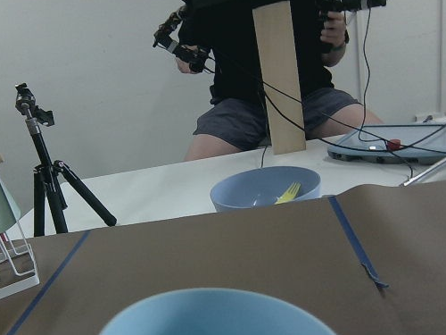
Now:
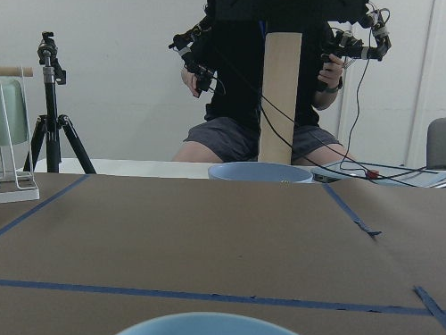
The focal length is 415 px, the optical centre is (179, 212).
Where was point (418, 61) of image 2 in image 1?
out of view
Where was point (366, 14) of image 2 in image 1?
out of view
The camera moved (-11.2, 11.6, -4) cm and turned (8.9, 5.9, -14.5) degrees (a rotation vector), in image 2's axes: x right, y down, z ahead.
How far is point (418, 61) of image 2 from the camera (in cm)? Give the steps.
Match in image 1: out of view, so can't triangulate
Depth by eye ≈ 229.6 cm
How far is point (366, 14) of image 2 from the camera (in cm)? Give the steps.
Match in image 1: out of view, so can't triangulate
Depth by eye ≈ 115.5 cm
